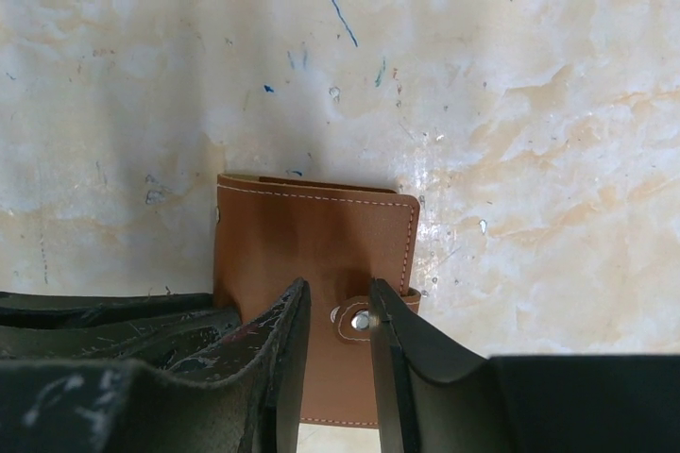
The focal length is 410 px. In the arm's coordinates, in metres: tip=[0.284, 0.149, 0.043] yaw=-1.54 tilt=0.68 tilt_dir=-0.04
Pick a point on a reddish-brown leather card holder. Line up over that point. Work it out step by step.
Reddish-brown leather card holder: pixel (327, 233)
Spot straight below the gripper: (339, 270)
Gap right in the image ≈ -0.005 m
Gap up in the image ≈ 0.015 m
Image right, in the arm's axes = (cos(yaw), sin(yaw)) = (cos(-1.54), sin(-1.54)) = (0.031, -1.000)
Image up, in the arm's axes = (-sin(yaw), cos(yaw)) = (1.000, 0.031)
Move = gap right · image right + gap up · image up = -0.005 · (0.031, -1.000) + 0.015 · (1.000, 0.031) = (0.015, 0.005) m
Target = tip + move = (0.284, 0.149) + (0.015, 0.005) = (0.299, 0.154) m
Length of the move = √(0.015² + 0.005²) = 0.016 m
Lined up already (within 0.02 m)? 0.016 < 0.02, so yes
